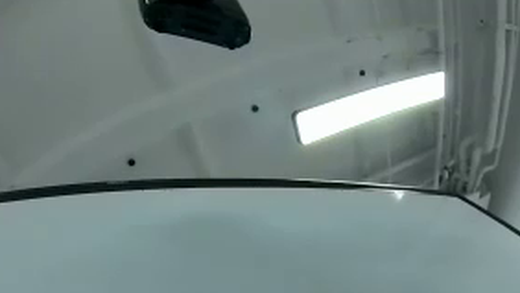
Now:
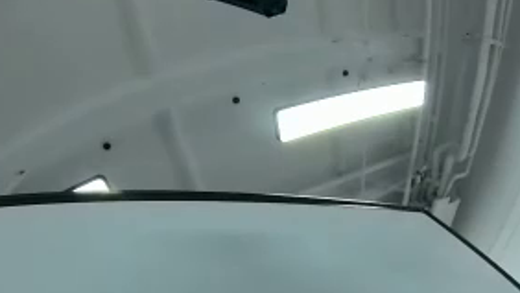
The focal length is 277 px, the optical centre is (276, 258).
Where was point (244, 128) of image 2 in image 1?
[264, 135]
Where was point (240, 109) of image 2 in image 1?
[260, 117]
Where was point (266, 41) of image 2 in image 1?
[279, 46]
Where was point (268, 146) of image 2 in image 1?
[290, 150]
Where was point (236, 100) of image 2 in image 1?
[255, 108]
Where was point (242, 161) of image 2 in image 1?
[265, 168]
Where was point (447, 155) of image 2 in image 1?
[473, 148]
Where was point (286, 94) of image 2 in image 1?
[304, 98]
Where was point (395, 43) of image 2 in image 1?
[409, 37]
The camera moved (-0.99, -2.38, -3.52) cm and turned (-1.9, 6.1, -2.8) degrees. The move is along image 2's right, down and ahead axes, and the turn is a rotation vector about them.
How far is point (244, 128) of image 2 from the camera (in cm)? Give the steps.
In image 1: (264, 135)
Lens distortion: too large to triangulate
Estimated depth ≈ 217.3 cm
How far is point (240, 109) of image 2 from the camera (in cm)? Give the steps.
In image 1: (260, 117)
Lens distortion: too large to triangulate
Estimated depth ≈ 207.3 cm
